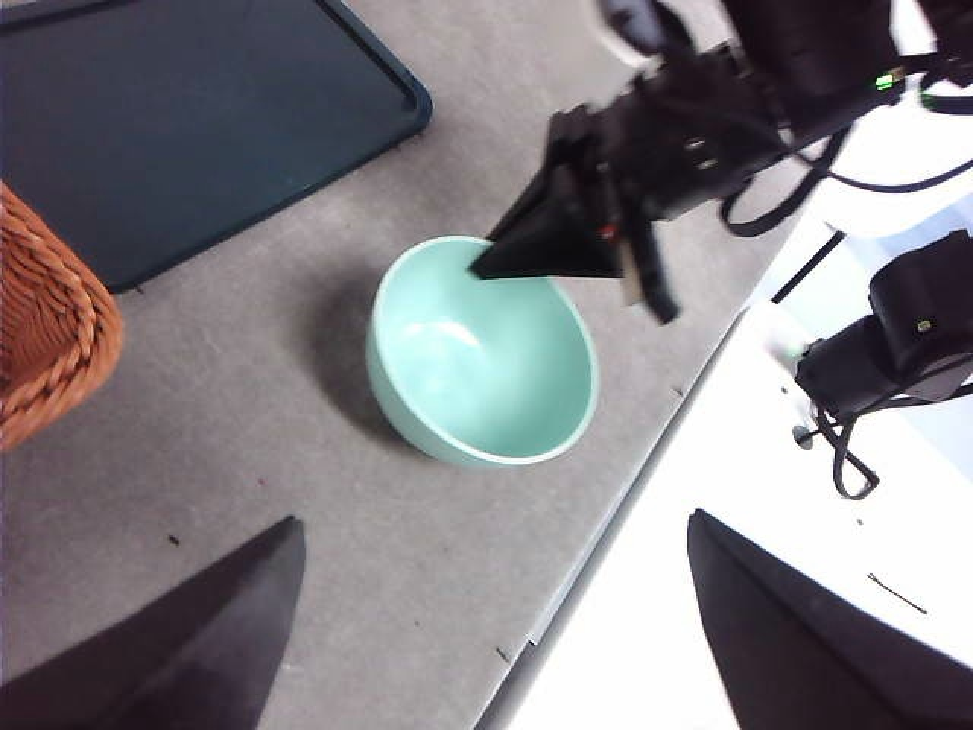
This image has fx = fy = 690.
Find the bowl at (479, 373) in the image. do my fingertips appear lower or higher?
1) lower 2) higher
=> 1
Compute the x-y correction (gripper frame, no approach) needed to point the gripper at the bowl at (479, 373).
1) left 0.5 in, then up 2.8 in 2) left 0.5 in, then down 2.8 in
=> 2
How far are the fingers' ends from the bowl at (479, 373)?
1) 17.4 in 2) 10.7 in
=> 2
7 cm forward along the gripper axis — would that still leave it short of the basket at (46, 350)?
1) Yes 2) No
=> 1
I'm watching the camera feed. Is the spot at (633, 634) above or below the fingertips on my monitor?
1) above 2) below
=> 2
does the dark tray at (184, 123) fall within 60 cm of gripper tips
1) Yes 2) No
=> 1
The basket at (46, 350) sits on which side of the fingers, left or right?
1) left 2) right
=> 1
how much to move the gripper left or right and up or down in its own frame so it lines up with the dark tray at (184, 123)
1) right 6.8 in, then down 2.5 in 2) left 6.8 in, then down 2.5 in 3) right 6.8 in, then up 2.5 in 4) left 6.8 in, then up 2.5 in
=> 4
